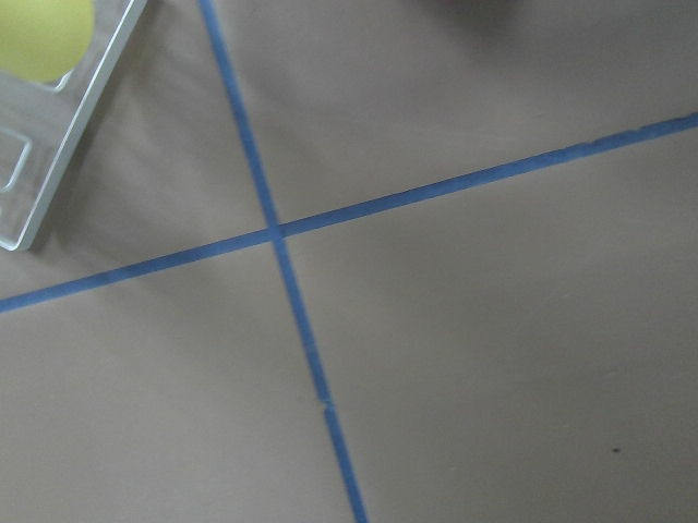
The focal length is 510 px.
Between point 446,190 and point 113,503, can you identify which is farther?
point 113,503

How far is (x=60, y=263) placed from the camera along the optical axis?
37.9 centimetres

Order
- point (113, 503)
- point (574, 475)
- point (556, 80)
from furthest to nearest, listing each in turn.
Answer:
point (113, 503), point (574, 475), point (556, 80)

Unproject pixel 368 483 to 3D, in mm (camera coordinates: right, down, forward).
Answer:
(14, 162, 376)

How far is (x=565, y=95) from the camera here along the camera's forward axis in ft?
1.107

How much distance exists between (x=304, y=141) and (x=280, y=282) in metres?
0.102

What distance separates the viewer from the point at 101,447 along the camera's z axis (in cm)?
39.1

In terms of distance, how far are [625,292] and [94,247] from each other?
380mm

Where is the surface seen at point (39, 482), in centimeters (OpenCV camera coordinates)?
(-24.5, 17.2, 39.8)

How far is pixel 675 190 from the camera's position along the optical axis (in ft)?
1.107

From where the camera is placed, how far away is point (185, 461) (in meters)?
0.386

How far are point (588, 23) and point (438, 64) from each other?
0.100 metres

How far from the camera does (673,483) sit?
0.357 m

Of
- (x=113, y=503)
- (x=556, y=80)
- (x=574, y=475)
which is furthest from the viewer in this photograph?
(x=113, y=503)

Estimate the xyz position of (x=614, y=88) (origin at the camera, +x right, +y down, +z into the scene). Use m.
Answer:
(0.175, -0.116, 0.334)

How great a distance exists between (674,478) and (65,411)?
45.1 cm

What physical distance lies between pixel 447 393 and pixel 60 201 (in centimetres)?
31.6

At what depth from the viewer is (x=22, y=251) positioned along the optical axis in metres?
0.380

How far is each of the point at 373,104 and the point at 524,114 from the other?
0.101 m

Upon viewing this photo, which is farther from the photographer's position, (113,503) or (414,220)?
(113,503)

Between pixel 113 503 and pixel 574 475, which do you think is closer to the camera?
pixel 574 475

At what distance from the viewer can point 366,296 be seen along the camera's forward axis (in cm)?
36.2

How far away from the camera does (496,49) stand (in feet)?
1.109
